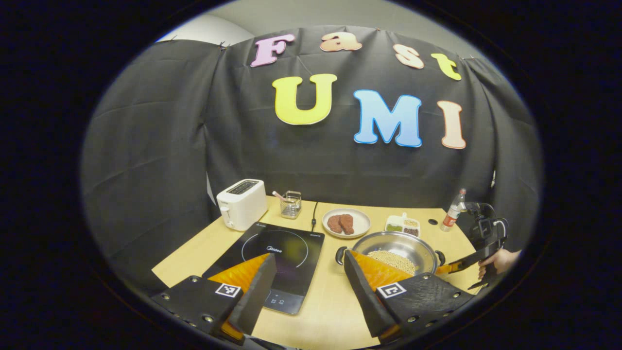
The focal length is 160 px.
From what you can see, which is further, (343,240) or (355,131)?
(355,131)

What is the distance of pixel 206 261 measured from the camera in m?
0.377

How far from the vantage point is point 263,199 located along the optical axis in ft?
2.368

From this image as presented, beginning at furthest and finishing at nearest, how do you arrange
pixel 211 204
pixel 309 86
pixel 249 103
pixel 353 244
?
pixel 211 204
pixel 249 103
pixel 309 86
pixel 353 244

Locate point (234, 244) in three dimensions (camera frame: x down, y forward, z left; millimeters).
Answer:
(255, 447, 262)

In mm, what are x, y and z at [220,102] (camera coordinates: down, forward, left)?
(-600, 807, 616)

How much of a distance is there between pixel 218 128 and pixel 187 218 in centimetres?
72.0

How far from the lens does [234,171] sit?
3.129 feet

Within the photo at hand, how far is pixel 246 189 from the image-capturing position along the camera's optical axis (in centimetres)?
64.3

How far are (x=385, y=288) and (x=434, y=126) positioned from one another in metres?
0.933

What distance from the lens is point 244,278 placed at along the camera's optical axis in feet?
0.296

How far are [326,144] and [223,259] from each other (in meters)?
0.738

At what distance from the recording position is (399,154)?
72.0 centimetres

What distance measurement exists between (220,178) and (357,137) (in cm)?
92.4

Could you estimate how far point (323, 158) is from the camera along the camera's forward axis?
2.680 ft

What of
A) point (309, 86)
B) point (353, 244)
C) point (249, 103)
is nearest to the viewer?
point (353, 244)

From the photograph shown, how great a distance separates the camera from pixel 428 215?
0.667 m

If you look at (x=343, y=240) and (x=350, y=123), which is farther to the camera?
(x=350, y=123)

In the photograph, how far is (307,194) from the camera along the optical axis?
90.7 centimetres

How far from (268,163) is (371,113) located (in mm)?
650

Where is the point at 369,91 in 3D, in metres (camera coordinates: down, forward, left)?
(-0.517, 0.638, -0.302)

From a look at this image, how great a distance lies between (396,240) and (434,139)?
0.652 m

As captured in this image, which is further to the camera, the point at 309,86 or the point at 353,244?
the point at 309,86
